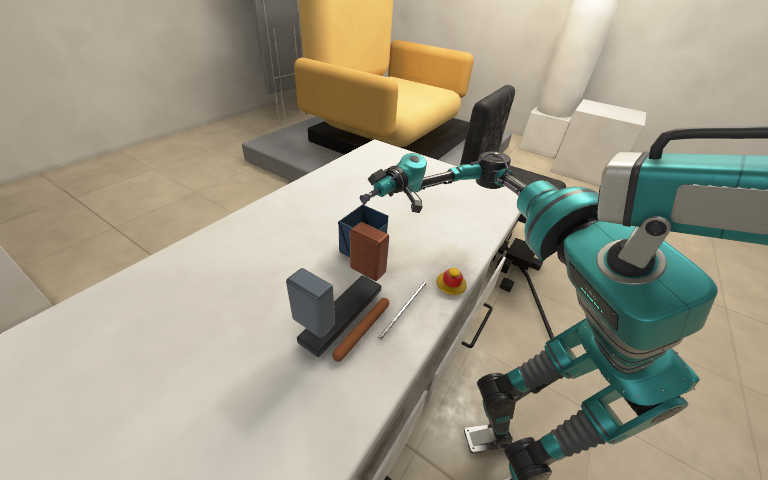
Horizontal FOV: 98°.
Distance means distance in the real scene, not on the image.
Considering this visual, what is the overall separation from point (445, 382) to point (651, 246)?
4.129ft

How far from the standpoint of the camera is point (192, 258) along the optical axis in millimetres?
1003

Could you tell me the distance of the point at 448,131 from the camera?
3206mm

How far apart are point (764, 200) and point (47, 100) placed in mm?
3991

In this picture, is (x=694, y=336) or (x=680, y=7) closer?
(x=694, y=336)

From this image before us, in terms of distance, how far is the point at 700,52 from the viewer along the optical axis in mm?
2928

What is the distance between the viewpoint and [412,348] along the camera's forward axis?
0.811 metres

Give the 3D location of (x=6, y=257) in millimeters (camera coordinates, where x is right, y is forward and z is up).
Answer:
(-1738, 1532, -81)

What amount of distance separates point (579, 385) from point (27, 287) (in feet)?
8.993

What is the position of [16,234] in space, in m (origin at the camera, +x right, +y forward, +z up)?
(-2.407, 2.180, 0.036)

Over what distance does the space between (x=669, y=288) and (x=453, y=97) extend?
9.849ft

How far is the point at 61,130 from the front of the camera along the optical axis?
277.6 centimetres

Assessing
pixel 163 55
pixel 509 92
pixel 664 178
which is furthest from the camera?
pixel 163 55

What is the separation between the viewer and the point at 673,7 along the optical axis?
288.4 cm

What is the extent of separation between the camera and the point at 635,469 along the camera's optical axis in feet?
4.395

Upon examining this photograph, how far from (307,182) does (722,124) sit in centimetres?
392.7

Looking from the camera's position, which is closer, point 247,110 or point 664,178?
point 664,178

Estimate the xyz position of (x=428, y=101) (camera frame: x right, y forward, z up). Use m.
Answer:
(0.391, 2.924, 1.217)

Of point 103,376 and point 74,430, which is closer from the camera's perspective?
point 74,430

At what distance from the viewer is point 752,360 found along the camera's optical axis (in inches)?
69.95

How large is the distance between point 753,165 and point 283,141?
3161 millimetres

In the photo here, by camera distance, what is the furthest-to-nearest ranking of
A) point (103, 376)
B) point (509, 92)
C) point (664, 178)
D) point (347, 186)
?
point (509, 92), point (347, 186), point (103, 376), point (664, 178)

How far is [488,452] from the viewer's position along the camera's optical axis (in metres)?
1.354
